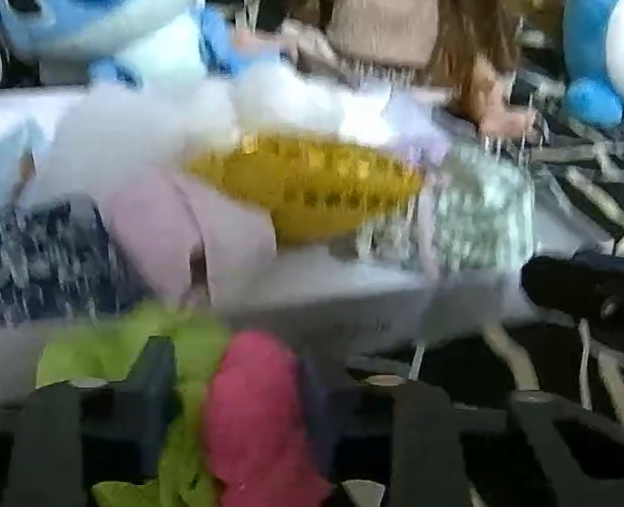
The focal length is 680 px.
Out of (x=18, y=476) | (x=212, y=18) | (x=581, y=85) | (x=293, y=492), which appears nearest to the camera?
(x=18, y=476)

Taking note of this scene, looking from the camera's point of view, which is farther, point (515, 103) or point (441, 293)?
point (515, 103)

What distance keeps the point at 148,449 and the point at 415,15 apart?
18.32 inches

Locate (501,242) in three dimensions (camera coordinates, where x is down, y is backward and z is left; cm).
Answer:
(-0.4, -28.1, -8.1)

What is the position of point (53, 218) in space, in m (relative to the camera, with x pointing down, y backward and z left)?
(-0.014, -0.263, 0.106)

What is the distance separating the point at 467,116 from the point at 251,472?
449 mm

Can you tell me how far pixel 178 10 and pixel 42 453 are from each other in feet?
1.23

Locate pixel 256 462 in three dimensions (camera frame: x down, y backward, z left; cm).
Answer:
(4.0, -12.6, 1.0)

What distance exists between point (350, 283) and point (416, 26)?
11.18 inches

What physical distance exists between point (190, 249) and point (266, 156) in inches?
1.75

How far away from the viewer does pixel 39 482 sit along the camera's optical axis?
71 mm

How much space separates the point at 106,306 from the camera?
0.23 metres

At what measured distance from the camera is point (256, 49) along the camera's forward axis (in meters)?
0.48

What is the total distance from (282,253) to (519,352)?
0.12 metres

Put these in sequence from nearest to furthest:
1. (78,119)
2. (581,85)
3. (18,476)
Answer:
1. (18,476)
2. (78,119)
3. (581,85)

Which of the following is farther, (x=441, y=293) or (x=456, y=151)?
(x=456, y=151)

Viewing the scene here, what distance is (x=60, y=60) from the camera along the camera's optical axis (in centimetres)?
41.0

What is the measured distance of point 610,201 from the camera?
434mm

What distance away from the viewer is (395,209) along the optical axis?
0.28 m

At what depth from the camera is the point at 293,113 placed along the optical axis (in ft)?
1.07

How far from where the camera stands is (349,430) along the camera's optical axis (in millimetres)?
101

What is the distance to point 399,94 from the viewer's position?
1.514 feet
